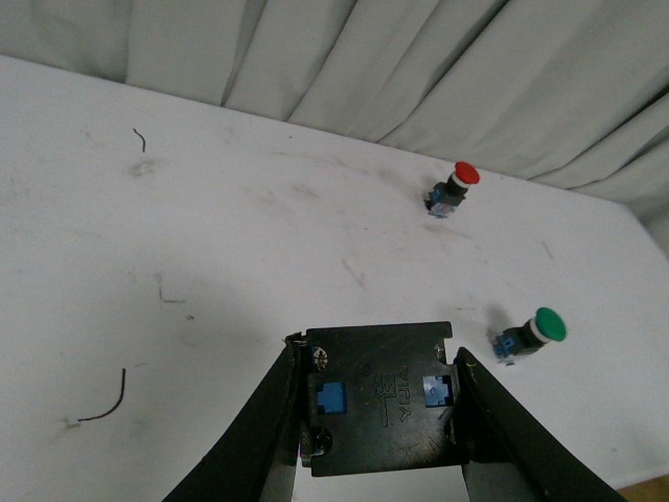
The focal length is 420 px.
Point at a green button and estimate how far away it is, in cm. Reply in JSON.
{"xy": [551, 326], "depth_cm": 42.2}
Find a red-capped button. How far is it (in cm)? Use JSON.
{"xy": [467, 175], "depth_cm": 52.8}
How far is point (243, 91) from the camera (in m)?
0.49
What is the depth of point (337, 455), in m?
0.08
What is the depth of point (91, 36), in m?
0.41
